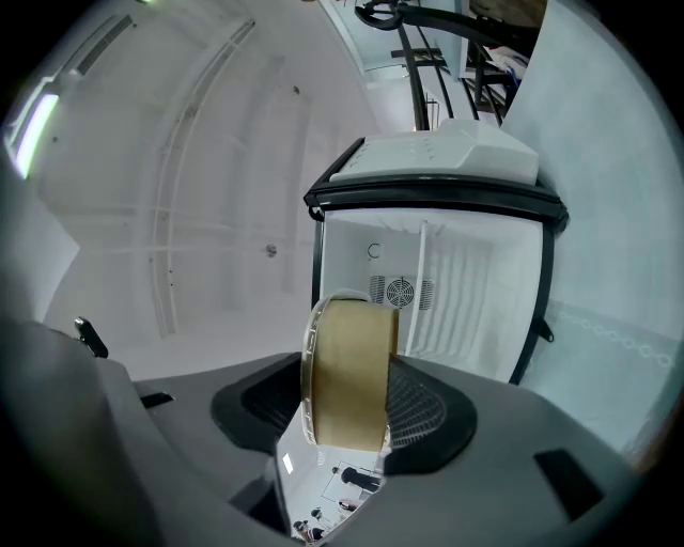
**Need to know how much deeper the fridge at x=448, y=288 is than the container at x=347, y=374.**
Approximately 321 mm.

**please estimate depth for the surface at x=387, y=299**
Approximately 466 mm.

**Depth reading at the surface at x=279, y=203?**
Approximately 2759 mm.

**Is the camera closer to the surface at x=372, y=219 than to the surface at x=288, y=309?**
Yes.

**depth of the surface at x=285, y=326 relative to the surface at x=350, y=279, how much more**
Approximately 2166 mm.

**Camera distance of the surface at x=465, y=162?**
Approximately 180 mm.

